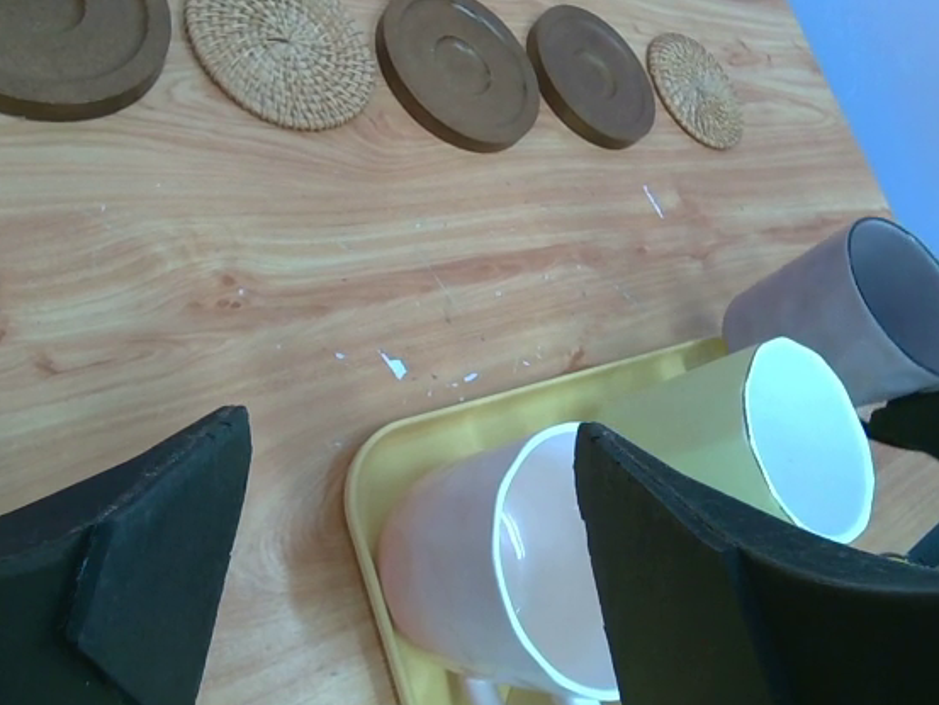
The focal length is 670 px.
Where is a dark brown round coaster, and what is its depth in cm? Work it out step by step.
Position in the image: (457, 68)
Edge pixels: (390, 1), (523, 135)
Apparent size = √((523 − 390)² + (135 − 1)²) = 189 px
Physical size ≈ 10.7 cm
Depth = focal length × physical size ÷ apparent size = 670 × 10.7 ÷ 189 = 37.9 cm
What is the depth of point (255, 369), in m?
0.276
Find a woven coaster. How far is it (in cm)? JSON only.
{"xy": [275, 38], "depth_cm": 33.0}
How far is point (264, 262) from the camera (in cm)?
29.3
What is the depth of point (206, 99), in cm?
30.5
